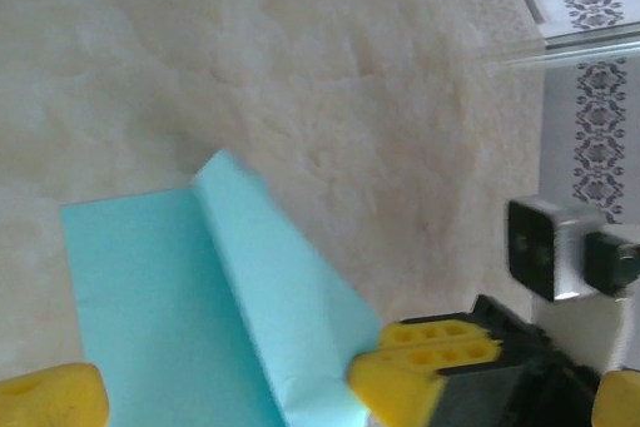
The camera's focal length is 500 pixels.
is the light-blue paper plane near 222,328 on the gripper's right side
No.

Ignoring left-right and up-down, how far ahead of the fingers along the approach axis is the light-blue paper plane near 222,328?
Around 0.098 m forward.

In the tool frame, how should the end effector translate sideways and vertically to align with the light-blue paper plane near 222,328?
Move 0.055 m left and 0.065 m down.

